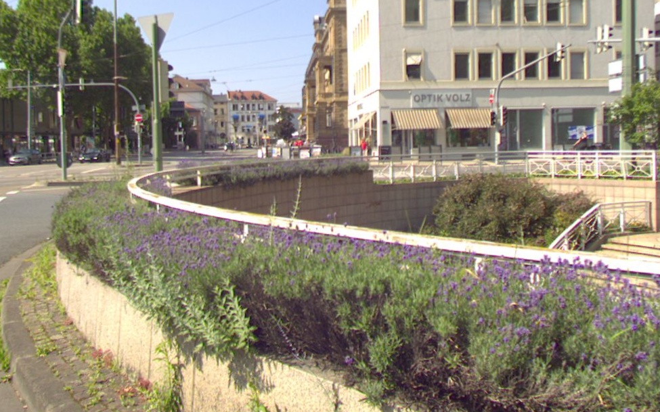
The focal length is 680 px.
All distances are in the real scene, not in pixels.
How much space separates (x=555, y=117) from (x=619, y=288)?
3044 cm

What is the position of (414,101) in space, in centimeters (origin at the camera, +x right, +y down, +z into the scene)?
(552, -666, 4423)

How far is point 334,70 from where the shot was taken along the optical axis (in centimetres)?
6812

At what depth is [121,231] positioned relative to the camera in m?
4.40

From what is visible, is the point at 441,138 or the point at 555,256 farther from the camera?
the point at 441,138

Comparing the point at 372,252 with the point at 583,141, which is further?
the point at 583,141

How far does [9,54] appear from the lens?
7574 cm

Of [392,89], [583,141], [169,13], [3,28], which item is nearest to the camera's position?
[169,13]

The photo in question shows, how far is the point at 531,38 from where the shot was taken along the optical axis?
4542cm

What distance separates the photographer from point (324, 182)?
64.2 ft

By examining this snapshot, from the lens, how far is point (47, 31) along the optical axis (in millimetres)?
75747

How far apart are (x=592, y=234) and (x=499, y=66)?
27047 millimetres

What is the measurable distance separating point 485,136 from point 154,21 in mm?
35835

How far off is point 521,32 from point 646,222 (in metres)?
26.9

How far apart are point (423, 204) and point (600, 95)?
95.7ft

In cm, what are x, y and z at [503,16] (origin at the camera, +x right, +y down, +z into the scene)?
(1277, -1364, 4983)

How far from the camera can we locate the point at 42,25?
247ft

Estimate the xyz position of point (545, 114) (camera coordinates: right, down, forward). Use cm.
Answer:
(1436, -599, 4594)

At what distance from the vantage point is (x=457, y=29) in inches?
1749

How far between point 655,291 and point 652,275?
2.22 ft

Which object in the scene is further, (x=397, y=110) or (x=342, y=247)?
(x=397, y=110)

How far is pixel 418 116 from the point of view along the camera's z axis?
145 feet

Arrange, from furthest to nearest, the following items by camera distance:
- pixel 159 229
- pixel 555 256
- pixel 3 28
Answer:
1. pixel 3 28
2. pixel 555 256
3. pixel 159 229
